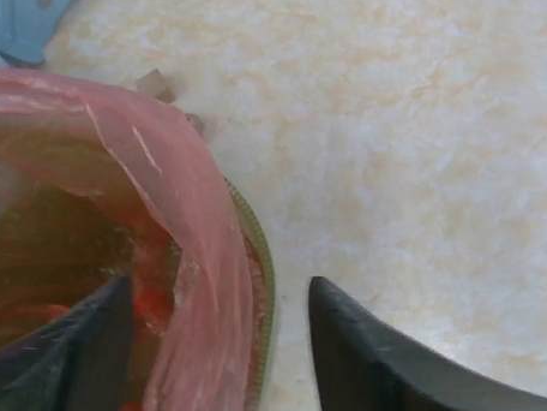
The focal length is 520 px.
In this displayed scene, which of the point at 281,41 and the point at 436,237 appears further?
the point at 281,41

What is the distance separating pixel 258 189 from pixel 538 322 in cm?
30.1

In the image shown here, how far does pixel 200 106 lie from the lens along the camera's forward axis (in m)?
0.59

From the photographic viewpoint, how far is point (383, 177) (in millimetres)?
552

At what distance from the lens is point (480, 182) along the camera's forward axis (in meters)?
0.54

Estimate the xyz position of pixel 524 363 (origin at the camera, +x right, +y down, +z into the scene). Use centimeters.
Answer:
(23.4, 14.8, 49.9)

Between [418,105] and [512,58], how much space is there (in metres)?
0.11

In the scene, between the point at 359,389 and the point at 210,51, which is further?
the point at 210,51

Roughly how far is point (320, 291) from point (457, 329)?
0.42 m

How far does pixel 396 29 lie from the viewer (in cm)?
58.7

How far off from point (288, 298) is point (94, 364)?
0.44 m

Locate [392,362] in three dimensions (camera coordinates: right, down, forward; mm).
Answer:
(19, 26, 87)

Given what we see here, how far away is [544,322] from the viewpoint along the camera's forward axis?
505mm

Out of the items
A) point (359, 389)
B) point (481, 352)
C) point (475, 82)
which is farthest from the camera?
point (475, 82)

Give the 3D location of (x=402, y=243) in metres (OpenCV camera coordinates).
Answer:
(0.129, 0.038, 0.535)

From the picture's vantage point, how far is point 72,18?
63.7 centimetres

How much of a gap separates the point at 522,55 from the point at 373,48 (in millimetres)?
153

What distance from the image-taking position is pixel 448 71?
1.872 ft

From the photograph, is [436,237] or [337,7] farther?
[337,7]

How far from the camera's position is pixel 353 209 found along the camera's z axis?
1.796 ft

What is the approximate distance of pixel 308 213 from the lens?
1.809 feet

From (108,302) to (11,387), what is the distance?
49 mm

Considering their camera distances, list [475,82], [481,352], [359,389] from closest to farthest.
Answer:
[359,389] < [481,352] < [475,82]
